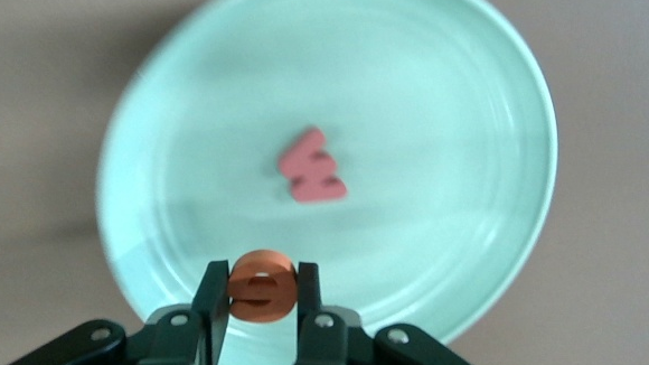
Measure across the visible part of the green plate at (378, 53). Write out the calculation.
Actual size ≈ 18.9 cm
Edge pixels: (109, 126), (557, 161)
Size in the image = √((557 − 109)² + (161 − 126)²) = 449 px
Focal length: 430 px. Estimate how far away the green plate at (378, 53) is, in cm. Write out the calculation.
Depth = focal length × actual size / size in the image = 430 × 18.9 / 449 = 18.1 cm
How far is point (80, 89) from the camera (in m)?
0.175
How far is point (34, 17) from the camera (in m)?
0.165
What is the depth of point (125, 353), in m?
0.111
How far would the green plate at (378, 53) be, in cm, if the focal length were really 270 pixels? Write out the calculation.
Depth = focal length × actual size / size in the image = 270 × 18.9 / 449 = 11.4 cm
